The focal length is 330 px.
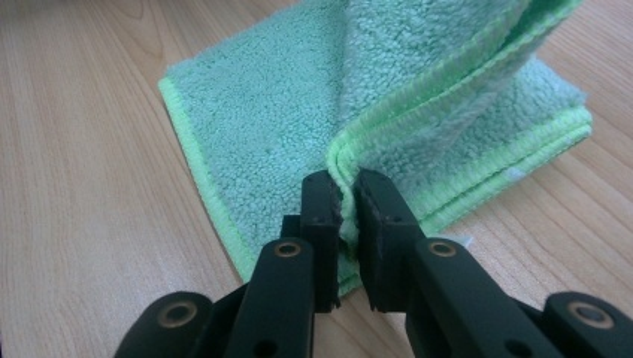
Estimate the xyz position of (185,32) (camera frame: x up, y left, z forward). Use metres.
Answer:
(0.081, 0.072, 0.178)

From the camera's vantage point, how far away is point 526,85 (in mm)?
99

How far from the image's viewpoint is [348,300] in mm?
104

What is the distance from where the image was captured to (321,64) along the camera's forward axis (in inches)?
5.86

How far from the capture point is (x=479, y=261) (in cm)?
10.7

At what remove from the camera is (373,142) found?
97 millimetres

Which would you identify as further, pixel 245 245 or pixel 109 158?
pixel 109 158

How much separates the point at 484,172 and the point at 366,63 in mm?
50

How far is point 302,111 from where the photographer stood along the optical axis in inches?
5.46

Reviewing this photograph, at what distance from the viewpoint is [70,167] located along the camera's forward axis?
0.147 meters

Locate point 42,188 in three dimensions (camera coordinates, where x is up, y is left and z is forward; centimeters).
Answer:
(-0.5, 12.3, 14.4)

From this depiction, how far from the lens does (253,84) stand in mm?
152

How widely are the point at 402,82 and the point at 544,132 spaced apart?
0.044m

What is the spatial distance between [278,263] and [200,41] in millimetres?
151

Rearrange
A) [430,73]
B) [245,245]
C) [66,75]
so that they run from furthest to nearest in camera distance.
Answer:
[66,75] → [245,245] → [430,73]

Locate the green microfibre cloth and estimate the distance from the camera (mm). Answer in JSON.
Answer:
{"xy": [299, 105], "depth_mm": 142}

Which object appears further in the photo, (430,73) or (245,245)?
(245,245)

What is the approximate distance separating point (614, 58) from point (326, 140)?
0.127 metres
